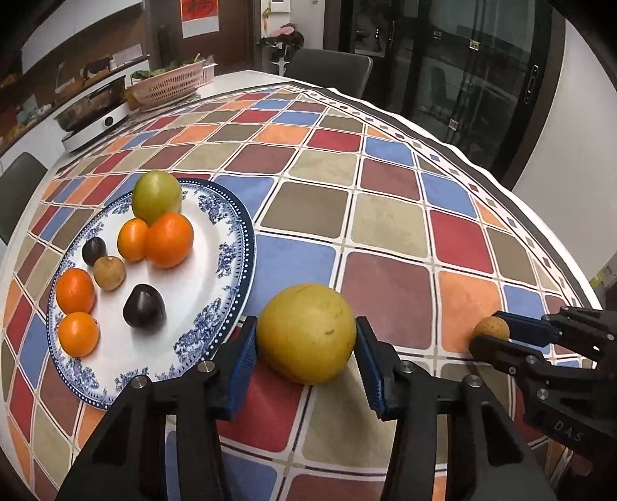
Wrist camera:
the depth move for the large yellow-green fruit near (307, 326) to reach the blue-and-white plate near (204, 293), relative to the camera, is farther
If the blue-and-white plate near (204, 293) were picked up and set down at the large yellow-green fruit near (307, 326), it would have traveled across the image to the right.
